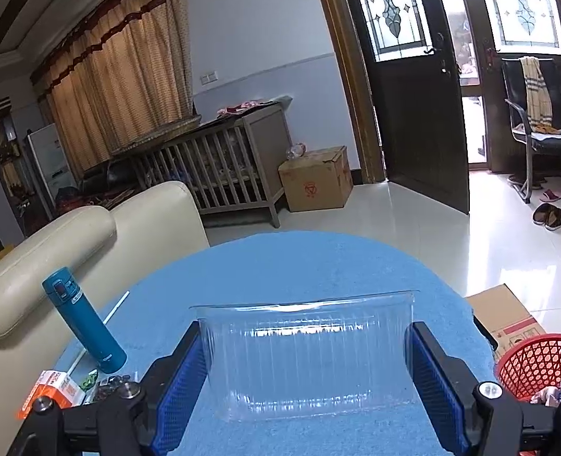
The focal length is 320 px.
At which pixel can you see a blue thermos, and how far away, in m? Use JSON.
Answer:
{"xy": [84, 320], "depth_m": 0.489}

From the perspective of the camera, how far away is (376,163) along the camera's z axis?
8.549 feet

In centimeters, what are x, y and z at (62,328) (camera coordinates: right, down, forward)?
(-58.9, 25.6, 67.9)

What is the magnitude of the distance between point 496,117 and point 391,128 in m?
0.898

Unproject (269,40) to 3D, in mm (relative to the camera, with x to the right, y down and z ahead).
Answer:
(-124, -1592, 2387)

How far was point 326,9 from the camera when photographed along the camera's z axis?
2078 mm

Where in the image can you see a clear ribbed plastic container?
[306, 354]

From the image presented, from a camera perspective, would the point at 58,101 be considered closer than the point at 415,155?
No

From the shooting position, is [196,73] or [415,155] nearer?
[415,155]

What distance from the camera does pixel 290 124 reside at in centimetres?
269.6

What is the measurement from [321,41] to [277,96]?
24.12 inches

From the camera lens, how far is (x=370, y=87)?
2.319m

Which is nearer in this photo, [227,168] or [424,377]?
[424,377]

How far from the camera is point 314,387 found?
0.103 metres

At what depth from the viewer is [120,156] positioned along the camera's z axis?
8.458 ft

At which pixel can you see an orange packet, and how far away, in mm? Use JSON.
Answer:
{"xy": [56, 388], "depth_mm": 417}

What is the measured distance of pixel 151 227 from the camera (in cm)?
97.9

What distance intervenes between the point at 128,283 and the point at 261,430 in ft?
2.222

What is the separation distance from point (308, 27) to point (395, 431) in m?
2.686

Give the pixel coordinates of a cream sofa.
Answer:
(45, 271)

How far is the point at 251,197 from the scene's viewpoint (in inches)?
94.33
